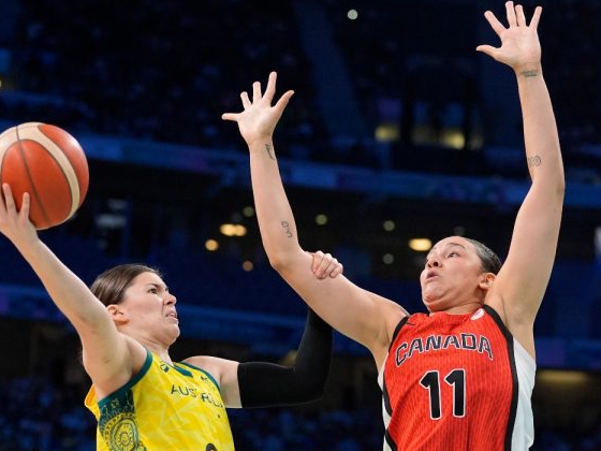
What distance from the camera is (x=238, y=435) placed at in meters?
43.1

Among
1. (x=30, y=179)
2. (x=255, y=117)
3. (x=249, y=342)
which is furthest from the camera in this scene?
(x=249, y=342)

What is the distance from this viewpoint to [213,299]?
5128 centimetres

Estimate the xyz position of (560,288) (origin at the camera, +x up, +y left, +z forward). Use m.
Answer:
(-1.47, -6.10, 54.74)

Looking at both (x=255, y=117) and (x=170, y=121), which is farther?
(x=170, y=121)

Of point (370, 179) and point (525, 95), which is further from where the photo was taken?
point (370, 179)

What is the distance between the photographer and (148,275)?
899cm

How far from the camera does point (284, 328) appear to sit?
165ft

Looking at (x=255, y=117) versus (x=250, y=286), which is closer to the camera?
(x=255, y=117)

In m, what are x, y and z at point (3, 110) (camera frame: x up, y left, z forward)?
(2.52, 6.48, 51.08)

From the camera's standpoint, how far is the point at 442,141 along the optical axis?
6318cm

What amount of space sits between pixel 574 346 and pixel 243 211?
11172 millimetres

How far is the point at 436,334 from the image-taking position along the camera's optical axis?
8.24 meters

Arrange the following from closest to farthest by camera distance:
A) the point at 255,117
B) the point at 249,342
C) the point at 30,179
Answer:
the point at 30,179
the point at 255,117
the point at 249,342

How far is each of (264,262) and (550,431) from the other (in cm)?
1114

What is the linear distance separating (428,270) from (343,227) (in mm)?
52238

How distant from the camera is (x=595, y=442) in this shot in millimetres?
47641

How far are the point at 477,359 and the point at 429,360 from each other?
0.58 feet

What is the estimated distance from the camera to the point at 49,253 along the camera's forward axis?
7.31m

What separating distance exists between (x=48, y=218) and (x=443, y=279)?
1621 millimetres

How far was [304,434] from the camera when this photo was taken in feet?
146

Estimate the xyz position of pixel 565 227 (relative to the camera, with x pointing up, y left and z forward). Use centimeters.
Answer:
(-4, -702, 6199)

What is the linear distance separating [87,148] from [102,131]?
2055 millimetres
